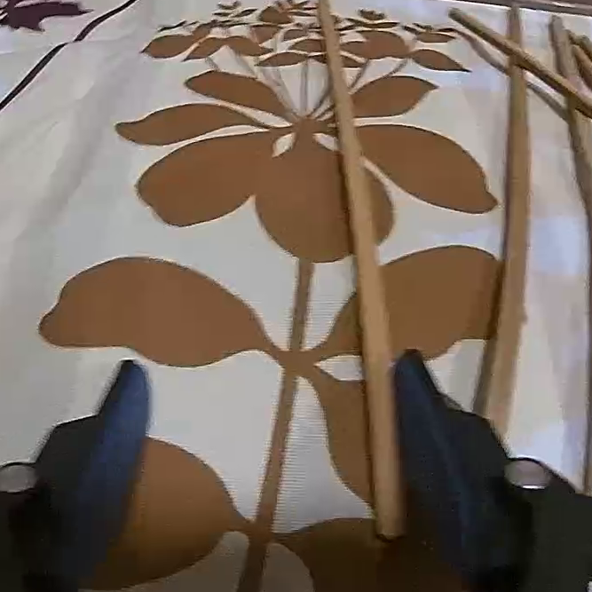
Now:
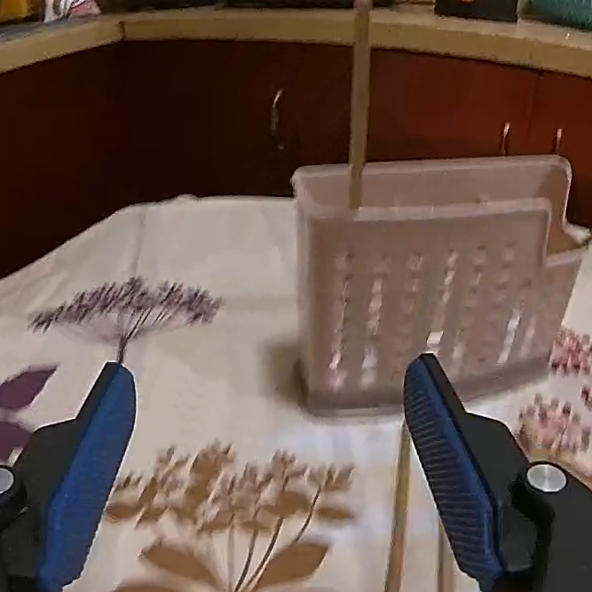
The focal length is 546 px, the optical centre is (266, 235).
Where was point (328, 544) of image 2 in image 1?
[432, 82]
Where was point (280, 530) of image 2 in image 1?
[368, 66]
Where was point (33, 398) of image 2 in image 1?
out of view
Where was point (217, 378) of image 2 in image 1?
out of view
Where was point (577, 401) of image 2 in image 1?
out of view
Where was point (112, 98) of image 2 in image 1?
out of view
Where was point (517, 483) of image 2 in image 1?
on the gripper
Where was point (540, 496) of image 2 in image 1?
on the gripper
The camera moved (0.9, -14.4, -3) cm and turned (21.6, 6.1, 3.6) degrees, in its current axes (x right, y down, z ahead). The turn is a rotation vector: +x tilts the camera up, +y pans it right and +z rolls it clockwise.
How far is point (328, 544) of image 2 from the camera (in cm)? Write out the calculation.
Same point in image 1: (432, 82)
Lens distortion: too large to triangulate
Depth by eye ~ 25.0 cm
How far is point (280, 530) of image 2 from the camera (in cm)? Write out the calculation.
Same point in image 1: (368, 66)
Lens distortion: too large to triangulate
Depth by eye ~ 26.0 cm
